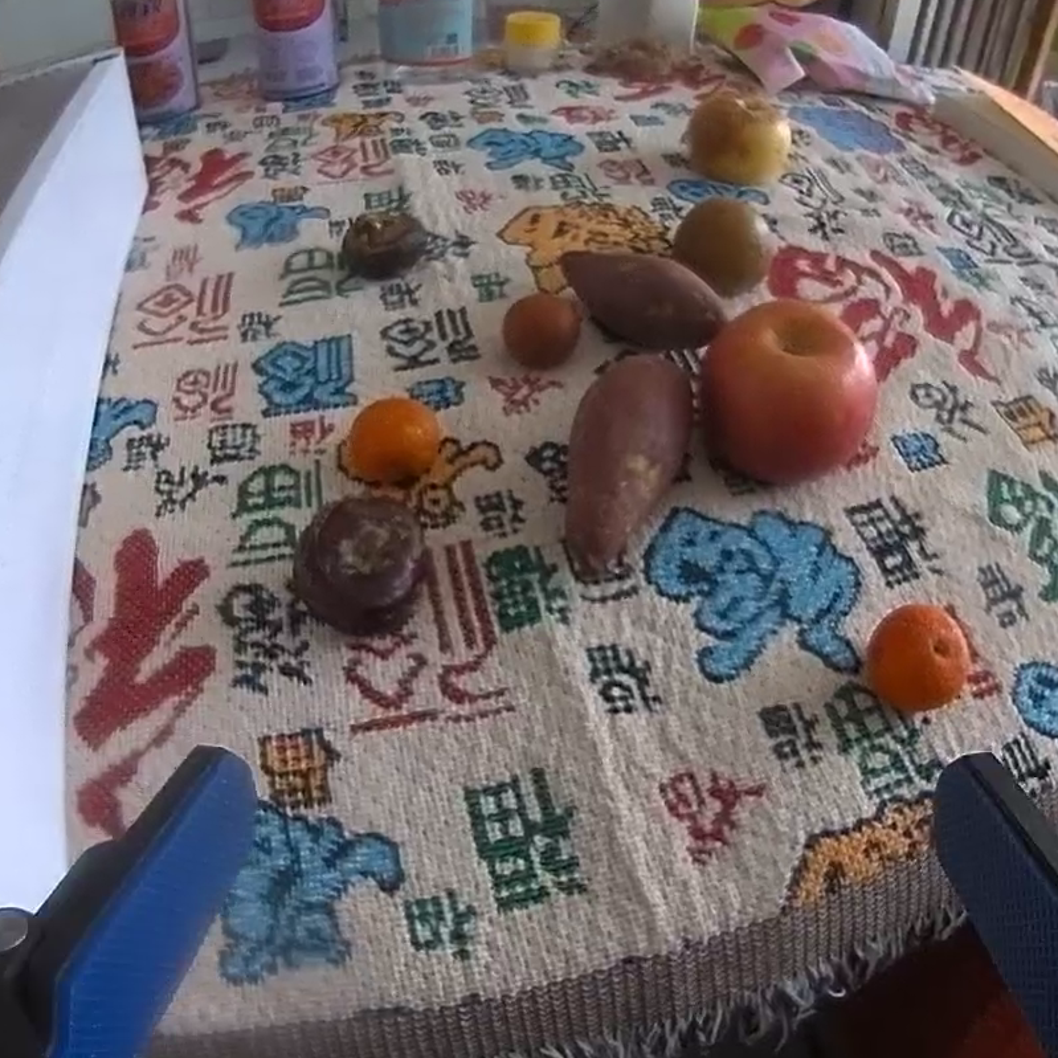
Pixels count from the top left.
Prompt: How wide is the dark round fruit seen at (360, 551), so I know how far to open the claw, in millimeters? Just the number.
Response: 40

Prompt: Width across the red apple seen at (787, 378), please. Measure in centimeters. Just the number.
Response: 6.3

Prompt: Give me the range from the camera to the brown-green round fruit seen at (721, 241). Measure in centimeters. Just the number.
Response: 36.6

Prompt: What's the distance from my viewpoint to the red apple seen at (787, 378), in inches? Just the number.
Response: 10.7

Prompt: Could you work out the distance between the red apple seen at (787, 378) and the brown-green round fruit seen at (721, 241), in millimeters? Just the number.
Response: 125

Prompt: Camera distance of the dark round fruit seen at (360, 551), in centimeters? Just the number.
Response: 24.3

